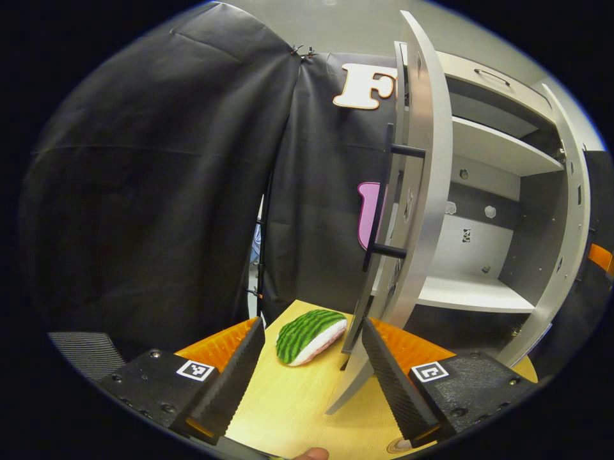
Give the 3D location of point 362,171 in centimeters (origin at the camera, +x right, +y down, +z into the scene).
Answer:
(20.0, -24.4, 70.1)

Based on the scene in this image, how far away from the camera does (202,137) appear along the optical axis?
1.419 ft

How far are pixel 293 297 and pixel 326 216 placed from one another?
43.3cm

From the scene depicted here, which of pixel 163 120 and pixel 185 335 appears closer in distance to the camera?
pixel 163 120

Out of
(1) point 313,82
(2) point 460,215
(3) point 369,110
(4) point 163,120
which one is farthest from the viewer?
(1) point 313,82

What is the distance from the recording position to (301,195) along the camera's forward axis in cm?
79.1

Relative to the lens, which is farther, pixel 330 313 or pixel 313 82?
pixel 313 82

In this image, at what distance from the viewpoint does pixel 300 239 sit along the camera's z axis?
823 mm

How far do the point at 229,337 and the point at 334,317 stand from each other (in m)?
0.535

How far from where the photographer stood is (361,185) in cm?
70.5

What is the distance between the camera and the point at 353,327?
40.3cm

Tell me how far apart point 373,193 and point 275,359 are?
69.6cm

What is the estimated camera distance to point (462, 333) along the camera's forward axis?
0.415m

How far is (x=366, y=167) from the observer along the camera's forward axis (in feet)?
2.276

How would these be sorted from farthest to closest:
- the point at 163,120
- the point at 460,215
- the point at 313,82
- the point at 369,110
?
the point at 313,82, the point at 369,110, the point at 460,215, the point at 163,120

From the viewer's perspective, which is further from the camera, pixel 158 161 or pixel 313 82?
pixel 313 82

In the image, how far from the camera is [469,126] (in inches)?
11.62

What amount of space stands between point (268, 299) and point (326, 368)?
0.457m

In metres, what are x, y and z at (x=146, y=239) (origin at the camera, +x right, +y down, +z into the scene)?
(-0.360, 0.021, 0.352)

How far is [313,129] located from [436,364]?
0.866 metres

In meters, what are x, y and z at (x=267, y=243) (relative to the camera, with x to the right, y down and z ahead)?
(-0.155, 0.061, 0.789)

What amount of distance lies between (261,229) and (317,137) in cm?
47.0

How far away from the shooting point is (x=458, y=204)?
515mm
